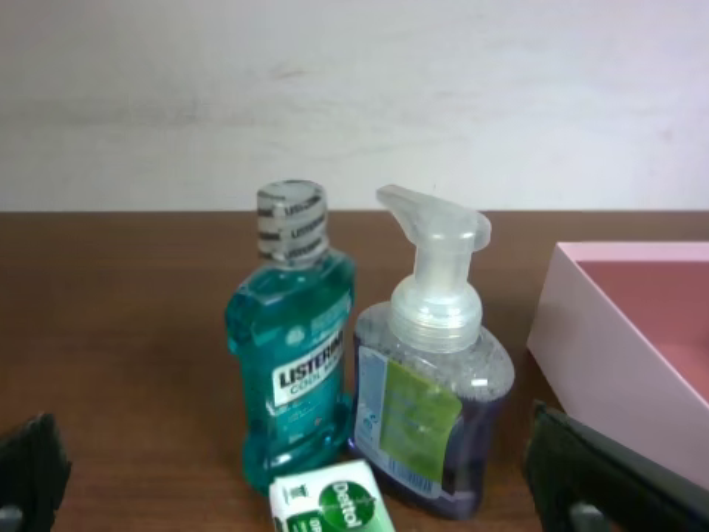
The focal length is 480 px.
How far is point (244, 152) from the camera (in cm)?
59.6
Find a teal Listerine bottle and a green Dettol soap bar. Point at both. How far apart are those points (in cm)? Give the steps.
Teal Listerine bottle: at (293, 300), depth ~ 21.5 cm
Green Dettol soap bar: at (325, 500), depth ~ 23.8 cm
Difference across the image ~ 10.2 cm
Depth difference = 23.8 - 21.5 = 2.3 cm
Straight-line distance = sqrt(difference across the image**2 + depth difference**2) = sqrt(10.2**2 + 2.3**2) = 10.5 cm
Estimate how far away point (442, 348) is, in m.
0.217
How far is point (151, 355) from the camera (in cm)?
37.9
